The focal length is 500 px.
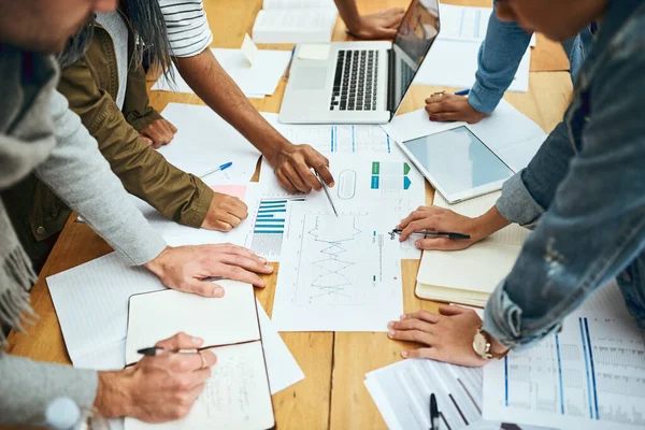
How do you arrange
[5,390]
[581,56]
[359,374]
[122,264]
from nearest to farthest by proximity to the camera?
[5,390], [359,374], [122,264], [581,56]

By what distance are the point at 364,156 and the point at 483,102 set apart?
1.01 ft

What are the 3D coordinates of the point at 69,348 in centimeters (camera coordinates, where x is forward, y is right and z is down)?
(81, -41, 22)

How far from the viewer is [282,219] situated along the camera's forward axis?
3.26ft

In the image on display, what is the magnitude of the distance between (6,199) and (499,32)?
103 centimetres

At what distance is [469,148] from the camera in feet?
3.64

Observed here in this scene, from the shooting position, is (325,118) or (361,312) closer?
(361,312)

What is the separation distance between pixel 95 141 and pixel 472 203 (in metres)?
0.69

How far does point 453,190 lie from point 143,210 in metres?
0.63

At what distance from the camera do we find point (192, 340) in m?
0.77

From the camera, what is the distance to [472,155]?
109 centimetres

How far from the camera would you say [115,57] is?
101cm

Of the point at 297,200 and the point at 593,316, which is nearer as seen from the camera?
the point at 593,316

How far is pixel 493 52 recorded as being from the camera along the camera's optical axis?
43.3 inches

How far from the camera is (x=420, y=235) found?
0.93 m

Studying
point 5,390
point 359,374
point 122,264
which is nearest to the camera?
point 5,390

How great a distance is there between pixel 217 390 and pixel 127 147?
471 millimetres

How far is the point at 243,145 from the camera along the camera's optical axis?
118 centimetres

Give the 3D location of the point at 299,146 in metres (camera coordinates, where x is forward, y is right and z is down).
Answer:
(1.07, -0.05, -0.15)

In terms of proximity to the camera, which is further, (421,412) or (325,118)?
(325,118)

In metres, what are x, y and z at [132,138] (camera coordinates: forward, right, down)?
(0.93, -0.35, -0.14)

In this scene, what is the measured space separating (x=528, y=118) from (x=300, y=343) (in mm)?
782

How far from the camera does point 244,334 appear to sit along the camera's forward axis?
31.2 inches
